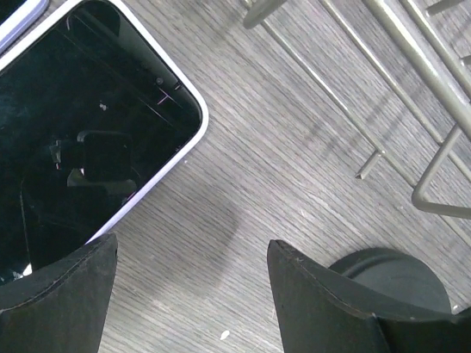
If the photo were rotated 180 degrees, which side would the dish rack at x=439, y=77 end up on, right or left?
Left

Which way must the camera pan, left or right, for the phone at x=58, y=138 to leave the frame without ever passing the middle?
Right

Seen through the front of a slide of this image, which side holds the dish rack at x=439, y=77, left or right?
Right

